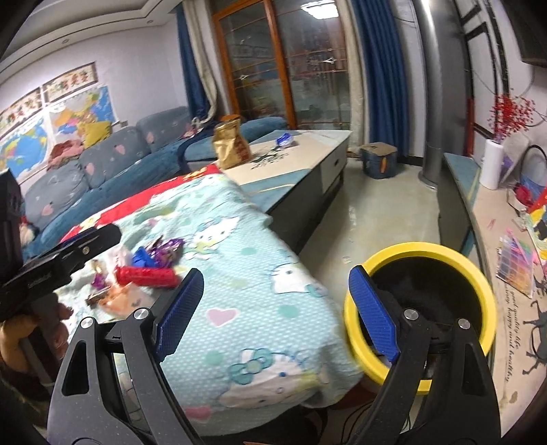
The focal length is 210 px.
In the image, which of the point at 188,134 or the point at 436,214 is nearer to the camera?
the point at 436,214

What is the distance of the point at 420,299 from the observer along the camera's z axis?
340mm

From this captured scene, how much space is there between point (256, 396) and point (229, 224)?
285mm

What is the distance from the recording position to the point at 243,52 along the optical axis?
2.055m

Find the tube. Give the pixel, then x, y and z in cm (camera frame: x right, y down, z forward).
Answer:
(147, 276), at (-17.4, 8.1, 24.6)

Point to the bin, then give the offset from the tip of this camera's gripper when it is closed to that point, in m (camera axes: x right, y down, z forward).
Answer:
(424, 253), offset (0.276, 0.029, 0.180)

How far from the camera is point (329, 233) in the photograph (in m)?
1.173

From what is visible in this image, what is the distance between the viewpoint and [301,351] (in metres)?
0.179

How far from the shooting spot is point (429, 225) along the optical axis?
3.364 feet

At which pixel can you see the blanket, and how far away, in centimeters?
(239, 291), 25.3 centimeters

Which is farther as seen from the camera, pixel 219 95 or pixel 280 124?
pixel 219 95

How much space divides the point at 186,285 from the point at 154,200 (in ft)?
1.909

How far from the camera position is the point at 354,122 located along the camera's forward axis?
1.704 meters

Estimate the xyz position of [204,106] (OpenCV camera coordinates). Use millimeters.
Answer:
(-874, -1428, 2326)

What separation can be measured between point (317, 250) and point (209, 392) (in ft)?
3.200

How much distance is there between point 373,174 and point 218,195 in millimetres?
1507

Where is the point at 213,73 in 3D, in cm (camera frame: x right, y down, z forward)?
(-79.7, -193.7, 226.0)

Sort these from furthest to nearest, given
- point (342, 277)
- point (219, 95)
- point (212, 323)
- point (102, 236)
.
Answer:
point (219, 95) → point (342, 277) → point (212, 323) → point (102, 236)

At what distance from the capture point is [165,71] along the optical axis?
8.123ft

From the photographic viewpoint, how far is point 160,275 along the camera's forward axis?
0.258 meters
